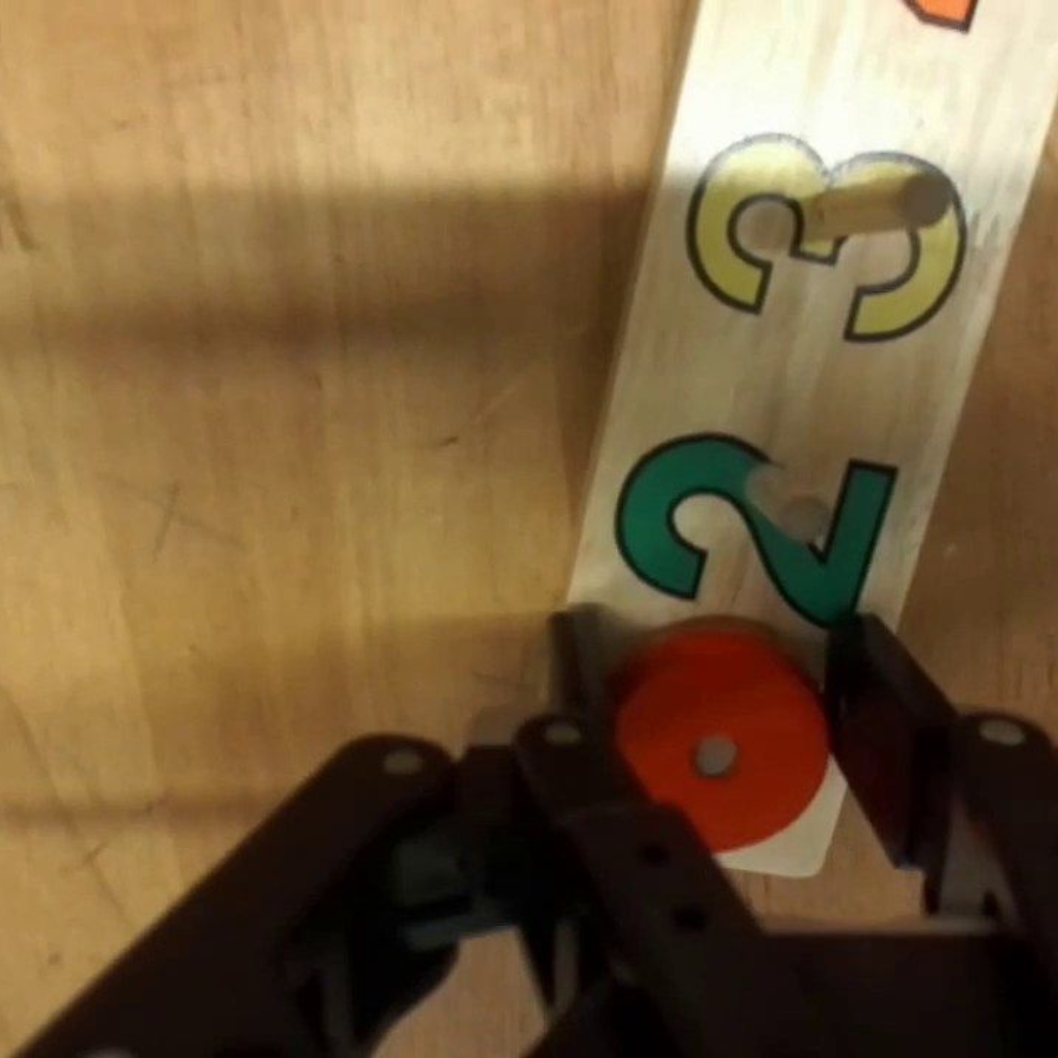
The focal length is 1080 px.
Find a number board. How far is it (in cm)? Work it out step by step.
Position in the image: (803, 335)
Endpoints: (637, 264), (979, 345)
Size in pixels = √((979 - 637)² + (345 - 264)²) = 351 px
Actual size ≈ 5.6 cm
Depth = focal length × actual size / size in pixels = 1080 × 5.6 / 351 = 17.2 cm
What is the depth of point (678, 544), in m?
0.17
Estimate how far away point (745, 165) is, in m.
0.16
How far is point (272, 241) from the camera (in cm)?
16.6
